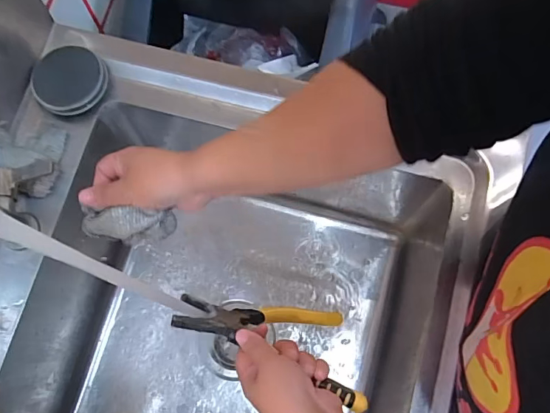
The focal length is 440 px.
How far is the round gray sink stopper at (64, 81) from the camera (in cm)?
49.4
